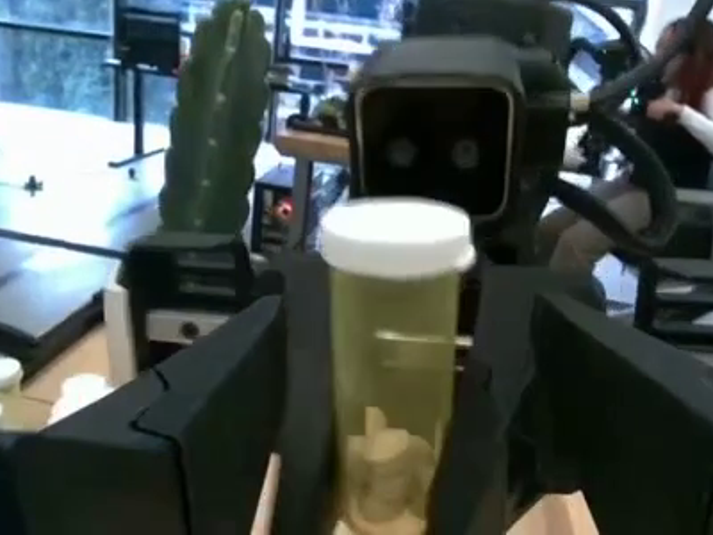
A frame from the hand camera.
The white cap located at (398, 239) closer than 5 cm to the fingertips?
Yes
